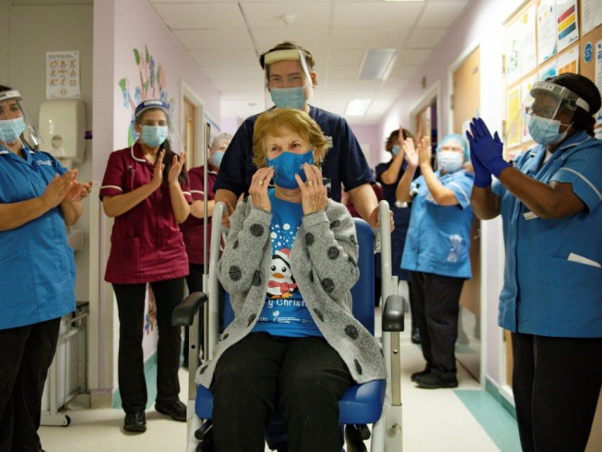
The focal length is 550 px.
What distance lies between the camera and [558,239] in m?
1.77

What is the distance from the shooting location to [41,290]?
1974 mm

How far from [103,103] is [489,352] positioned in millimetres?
2674

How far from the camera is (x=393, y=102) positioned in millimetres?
7852

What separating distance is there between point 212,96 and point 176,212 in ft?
13.9

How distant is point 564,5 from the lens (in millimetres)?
2352

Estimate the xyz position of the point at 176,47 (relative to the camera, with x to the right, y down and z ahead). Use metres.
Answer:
(-1.08, -1.54, 4.75)

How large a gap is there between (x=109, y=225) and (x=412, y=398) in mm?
1969

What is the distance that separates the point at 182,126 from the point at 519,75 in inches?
115

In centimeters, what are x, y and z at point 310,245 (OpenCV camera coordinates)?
(3, 5, 151)

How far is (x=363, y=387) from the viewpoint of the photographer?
1407mm

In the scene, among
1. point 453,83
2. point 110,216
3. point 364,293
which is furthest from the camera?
point 453,83

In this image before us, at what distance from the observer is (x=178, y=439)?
2.51m

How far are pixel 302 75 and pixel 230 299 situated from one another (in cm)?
83

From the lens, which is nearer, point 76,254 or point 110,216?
point 110,216

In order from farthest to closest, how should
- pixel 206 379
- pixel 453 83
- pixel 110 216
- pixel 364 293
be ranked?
1. pixel 453 83
2. pixel 110 216
3. pixel 364 293
4. pixel 206 379

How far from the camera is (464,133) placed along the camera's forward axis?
12.7 feet

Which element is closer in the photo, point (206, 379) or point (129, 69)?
point (206, 379)

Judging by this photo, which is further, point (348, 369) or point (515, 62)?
point (515, 62)

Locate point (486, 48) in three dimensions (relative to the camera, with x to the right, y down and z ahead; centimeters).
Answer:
(116, -111, 348)

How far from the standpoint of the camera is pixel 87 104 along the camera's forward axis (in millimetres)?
3400

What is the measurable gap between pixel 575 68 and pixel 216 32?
3.08 meters

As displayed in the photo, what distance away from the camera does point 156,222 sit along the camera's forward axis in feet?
8.70
